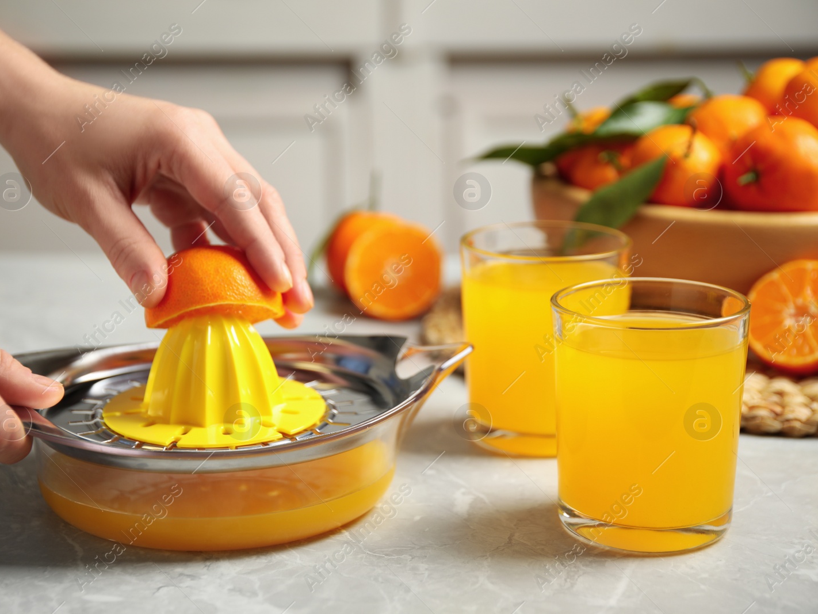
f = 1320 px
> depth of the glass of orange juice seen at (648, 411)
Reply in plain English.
Roughly 20 inches from the viewpoint.
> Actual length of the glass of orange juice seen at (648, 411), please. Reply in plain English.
I make the glass of orange juice seen at (648, 411) about 4 inches.
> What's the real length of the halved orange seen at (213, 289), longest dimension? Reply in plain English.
2 inches end to end.
